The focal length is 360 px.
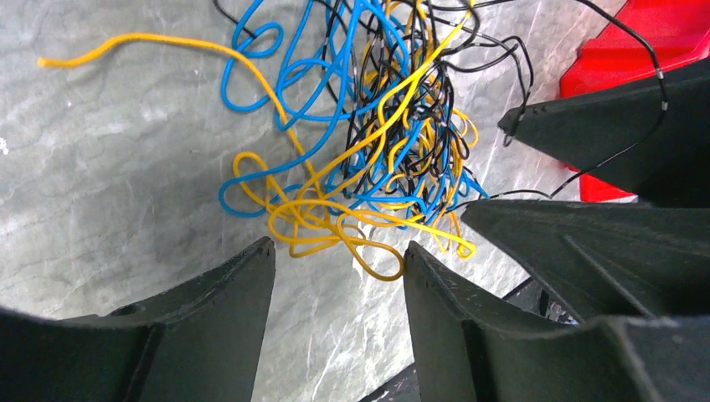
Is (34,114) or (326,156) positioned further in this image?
(326,156)

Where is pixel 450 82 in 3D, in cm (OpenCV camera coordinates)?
(5.0, -6.3, 18.8)

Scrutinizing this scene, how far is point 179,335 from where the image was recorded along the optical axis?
0.067 meters

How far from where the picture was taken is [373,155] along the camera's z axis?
17.0 cm

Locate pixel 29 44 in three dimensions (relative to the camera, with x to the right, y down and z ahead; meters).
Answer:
(-0.088, -0.043, 0.097)

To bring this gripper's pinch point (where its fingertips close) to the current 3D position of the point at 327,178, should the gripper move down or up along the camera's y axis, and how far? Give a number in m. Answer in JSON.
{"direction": "up", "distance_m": 0.029}

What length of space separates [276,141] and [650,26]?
304mm

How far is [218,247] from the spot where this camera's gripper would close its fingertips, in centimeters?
5.0

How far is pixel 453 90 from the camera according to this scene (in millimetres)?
192

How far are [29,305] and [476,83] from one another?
0.234 meters

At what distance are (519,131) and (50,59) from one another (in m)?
0.187

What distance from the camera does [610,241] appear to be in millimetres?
116

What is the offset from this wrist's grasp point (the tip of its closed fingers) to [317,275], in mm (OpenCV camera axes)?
(-13, 20, 39)

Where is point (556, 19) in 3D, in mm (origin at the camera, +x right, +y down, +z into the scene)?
(143, -130, 253)

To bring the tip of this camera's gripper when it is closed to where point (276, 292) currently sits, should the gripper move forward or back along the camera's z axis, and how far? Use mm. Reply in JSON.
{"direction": "forward", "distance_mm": 26}

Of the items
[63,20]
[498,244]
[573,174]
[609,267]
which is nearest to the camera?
[63,20]

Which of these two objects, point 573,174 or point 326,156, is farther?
point 573,174

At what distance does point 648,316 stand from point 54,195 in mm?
192

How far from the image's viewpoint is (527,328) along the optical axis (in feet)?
0.203

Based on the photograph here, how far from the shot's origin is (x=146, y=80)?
0.116 m

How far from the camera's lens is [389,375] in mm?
262

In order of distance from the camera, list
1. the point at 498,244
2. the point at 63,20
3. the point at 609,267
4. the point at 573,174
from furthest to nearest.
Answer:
the point at 573,174 → the point at 498,244 → the point at 609,267 → the point at 63,20

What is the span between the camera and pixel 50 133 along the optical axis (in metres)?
0.105

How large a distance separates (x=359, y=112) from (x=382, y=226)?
7.0 cm

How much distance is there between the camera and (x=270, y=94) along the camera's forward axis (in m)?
0.143

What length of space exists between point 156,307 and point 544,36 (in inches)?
11.14
